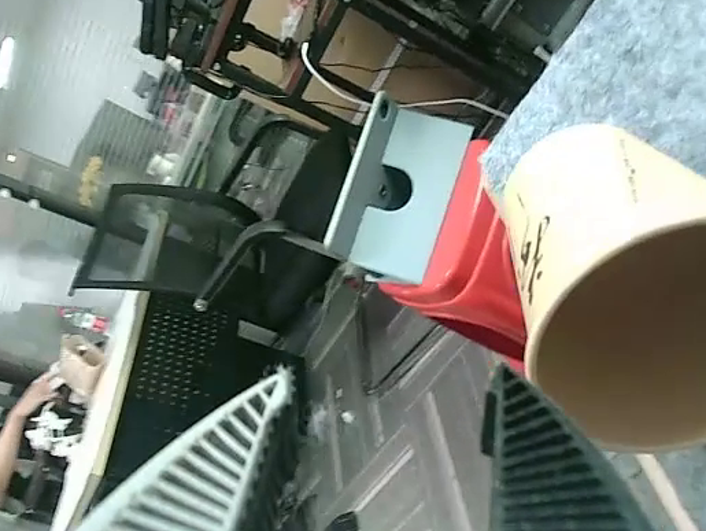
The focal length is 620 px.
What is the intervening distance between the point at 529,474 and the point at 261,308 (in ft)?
4.258

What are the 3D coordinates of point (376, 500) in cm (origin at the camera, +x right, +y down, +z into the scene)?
(4.9, 49.3, 130.8)

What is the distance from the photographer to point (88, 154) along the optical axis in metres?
1.748

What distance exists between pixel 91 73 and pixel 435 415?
1.236 meters

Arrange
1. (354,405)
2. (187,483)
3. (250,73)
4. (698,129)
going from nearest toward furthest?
(187,483), (698,129), (250,73), (354,405)

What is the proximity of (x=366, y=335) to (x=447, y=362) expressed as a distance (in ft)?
1.053

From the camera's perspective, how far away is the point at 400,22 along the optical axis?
97.5 centimetres

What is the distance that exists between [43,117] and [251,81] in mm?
896

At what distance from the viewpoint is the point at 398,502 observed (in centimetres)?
125.1

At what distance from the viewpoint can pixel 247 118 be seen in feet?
5.061

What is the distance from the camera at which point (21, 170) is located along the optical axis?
172.8 centimetres

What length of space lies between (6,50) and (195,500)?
1.791 m

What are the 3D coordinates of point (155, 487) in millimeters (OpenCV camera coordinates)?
(-28, 32, 88)

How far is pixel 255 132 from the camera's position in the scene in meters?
1.472

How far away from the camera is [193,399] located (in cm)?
133.0

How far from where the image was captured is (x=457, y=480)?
1146mm

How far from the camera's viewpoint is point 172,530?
8.2cm

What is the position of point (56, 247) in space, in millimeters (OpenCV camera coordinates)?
(-881, -53, 1835)

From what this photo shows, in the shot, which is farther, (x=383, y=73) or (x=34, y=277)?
(x=34, y=277)

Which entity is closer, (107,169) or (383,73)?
(383,73)

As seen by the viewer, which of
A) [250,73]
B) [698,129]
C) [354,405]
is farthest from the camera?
[354,405]

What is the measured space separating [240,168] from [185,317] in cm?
38.2

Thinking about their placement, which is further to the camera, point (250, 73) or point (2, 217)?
point (2, 217)
